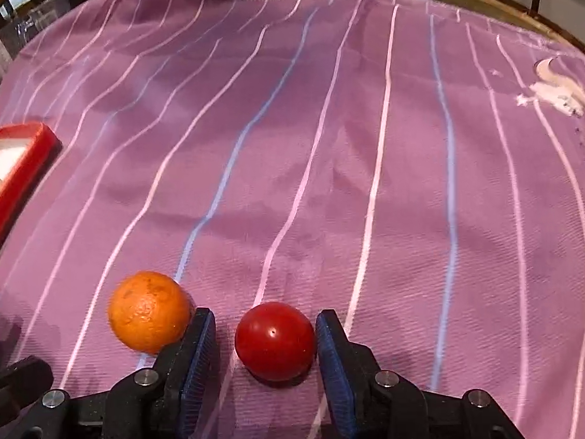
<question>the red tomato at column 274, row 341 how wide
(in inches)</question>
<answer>1 inch</answer>
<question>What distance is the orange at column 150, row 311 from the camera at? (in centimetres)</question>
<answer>12 centimetres</answer>
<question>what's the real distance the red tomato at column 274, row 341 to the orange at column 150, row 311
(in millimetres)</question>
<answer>51 millimetres</answer>
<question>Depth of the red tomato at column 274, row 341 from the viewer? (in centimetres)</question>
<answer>10 centimetres</answer>
